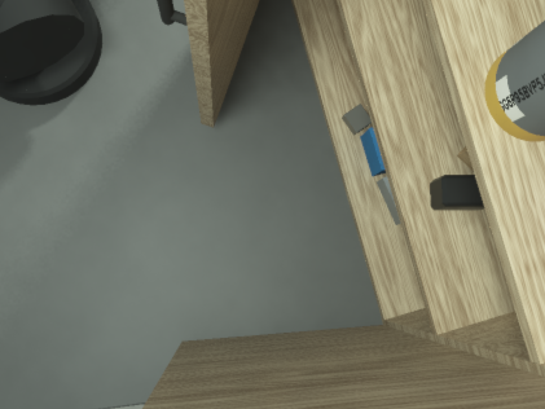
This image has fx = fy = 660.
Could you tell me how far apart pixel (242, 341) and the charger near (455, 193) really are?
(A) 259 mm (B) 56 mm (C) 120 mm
(A) 259 mm

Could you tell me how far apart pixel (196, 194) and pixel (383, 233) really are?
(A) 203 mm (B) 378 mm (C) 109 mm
(A) 203 mm

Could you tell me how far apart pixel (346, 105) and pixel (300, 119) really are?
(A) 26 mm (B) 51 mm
(B) 51 mm

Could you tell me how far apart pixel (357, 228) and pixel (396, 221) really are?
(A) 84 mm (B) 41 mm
(B) 41 mm

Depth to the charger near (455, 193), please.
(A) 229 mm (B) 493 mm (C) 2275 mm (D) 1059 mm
(B) 493 mm

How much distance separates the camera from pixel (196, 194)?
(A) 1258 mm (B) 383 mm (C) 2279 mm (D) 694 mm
(D) 694 mm

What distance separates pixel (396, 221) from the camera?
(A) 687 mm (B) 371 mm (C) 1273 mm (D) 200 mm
(A) 687 mm

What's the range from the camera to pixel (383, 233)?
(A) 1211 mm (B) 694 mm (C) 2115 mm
(B) 694 mm

